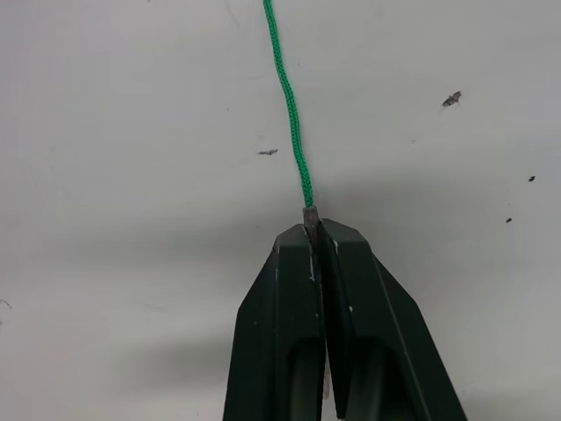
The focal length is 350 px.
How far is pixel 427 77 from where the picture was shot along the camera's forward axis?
107mm

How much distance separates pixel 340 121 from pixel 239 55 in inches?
1.55

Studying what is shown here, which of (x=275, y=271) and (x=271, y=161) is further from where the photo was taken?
(x=271, y=161)

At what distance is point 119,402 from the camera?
9.8 cm

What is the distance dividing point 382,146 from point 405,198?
1.7 centimetres

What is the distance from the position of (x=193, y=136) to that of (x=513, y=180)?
0.324 ft

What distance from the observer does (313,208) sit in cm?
10.0

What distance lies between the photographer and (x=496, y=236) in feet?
0.331

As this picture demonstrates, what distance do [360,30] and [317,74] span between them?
0.021m

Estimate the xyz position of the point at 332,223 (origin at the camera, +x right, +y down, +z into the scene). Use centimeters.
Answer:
(1.4, 0.3, 9.5)

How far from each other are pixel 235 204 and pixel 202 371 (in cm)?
4.9

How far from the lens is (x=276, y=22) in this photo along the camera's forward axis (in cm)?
11.1

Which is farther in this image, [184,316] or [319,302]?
[184,316]

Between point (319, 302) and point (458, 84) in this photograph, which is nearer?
point (319, 302)

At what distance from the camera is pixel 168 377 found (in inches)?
3.89

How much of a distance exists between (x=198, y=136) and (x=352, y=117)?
4.8 centimetres

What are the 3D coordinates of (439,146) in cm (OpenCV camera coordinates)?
(4.9, -2.0, 10.5)

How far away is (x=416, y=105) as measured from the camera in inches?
4.19

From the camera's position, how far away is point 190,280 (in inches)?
4.02

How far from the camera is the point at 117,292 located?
103 mm

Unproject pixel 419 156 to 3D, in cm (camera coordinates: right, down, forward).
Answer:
(4.2, -1.6, 10.4)
